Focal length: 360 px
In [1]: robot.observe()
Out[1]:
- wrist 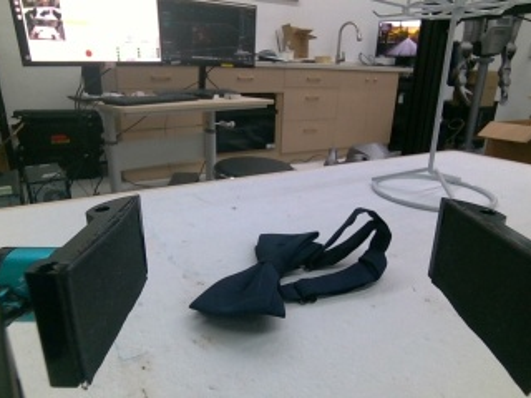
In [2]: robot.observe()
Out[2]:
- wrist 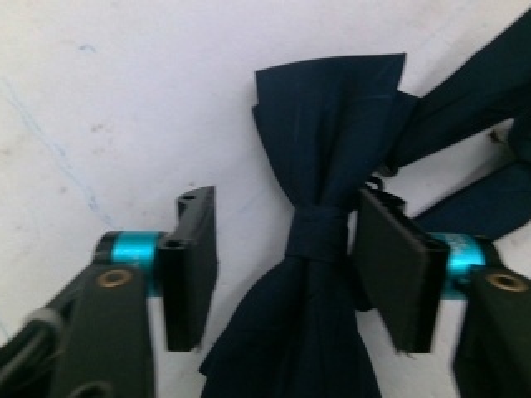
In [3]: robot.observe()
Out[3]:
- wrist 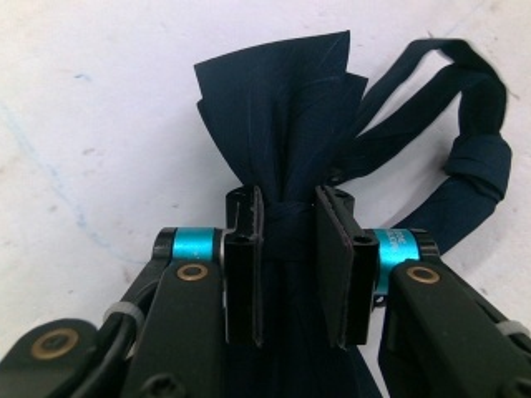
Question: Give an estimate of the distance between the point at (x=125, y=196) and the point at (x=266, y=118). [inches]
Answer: roughly 3.0 in

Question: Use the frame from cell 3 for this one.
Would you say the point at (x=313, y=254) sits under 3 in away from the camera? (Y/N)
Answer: N

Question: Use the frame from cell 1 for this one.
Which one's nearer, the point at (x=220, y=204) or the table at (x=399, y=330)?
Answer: The table at (x=399, y=330) sits closer.

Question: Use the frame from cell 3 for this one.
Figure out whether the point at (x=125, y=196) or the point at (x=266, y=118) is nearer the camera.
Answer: The nearer one is the point at (x=266, y=118).

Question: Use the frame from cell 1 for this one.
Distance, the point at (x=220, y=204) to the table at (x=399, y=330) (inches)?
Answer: They're about 9.1 in apart.

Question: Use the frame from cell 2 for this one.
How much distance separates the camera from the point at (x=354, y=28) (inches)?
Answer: I'd say 5.3 in.

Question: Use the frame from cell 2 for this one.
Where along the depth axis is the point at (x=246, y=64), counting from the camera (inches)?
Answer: Somewhere near 5.4 in.

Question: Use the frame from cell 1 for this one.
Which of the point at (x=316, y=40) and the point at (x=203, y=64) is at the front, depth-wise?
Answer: The point at (x=203, y=64), it seems.

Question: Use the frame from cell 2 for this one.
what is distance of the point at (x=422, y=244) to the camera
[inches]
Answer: The point at (x=422, y=244) sits about 2.7 in away.

